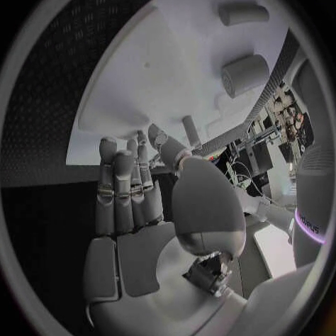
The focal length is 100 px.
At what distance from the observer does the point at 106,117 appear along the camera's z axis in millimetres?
80

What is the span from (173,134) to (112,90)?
0.469ft

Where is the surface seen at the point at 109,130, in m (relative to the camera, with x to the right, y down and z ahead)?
(-0.071, -0.037, 0.100)

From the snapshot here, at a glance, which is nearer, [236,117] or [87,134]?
[87,134]

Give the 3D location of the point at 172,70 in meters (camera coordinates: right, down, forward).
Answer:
(0.005, -0.071, 0.070)

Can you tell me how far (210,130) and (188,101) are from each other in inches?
6.79

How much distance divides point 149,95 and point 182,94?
0.145ft

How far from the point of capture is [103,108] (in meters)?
0.07

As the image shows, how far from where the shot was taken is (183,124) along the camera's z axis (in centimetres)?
13.8

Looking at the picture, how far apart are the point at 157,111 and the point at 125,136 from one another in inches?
2.17

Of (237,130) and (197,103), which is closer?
(197,103)

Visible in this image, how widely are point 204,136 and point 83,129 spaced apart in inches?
11.94

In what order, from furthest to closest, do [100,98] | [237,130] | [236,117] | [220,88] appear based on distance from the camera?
[237,130] > [236,117] > [220,88] > [100,98]

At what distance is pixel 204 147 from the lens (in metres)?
0.42

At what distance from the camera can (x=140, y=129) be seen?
0.419ft

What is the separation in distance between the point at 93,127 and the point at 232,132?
494 millimetres

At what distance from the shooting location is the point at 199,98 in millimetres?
120

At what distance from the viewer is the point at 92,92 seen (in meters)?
0.05

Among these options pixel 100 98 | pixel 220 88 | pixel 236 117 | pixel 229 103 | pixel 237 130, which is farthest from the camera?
pixel 237 130

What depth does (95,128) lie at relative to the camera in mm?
85

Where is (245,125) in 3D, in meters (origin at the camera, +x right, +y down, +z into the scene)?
(0.366, -0.161, 0.345)

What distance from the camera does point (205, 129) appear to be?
0.23 m
